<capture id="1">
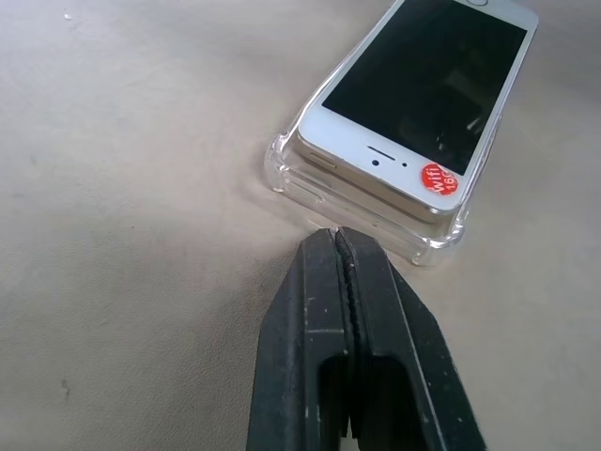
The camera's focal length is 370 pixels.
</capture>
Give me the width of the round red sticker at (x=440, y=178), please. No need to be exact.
1 centimeter
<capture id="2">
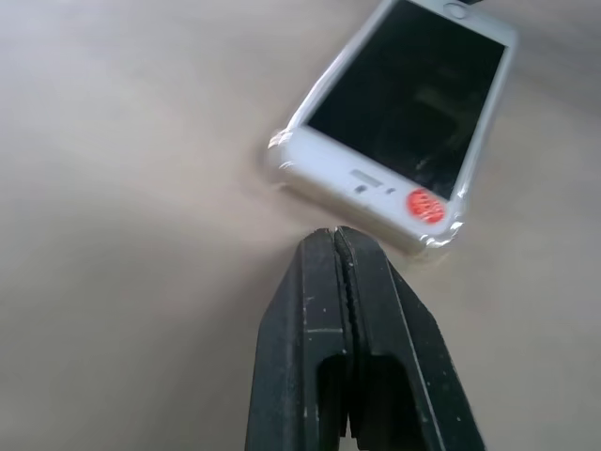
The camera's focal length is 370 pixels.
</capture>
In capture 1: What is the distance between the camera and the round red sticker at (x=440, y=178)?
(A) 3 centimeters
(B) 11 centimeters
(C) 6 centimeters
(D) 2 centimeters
B
